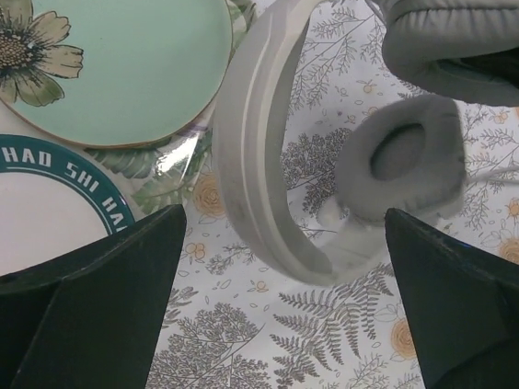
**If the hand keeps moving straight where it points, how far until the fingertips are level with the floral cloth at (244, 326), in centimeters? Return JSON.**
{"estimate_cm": 1.8}

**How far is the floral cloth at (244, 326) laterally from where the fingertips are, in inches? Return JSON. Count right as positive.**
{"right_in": -1.5}

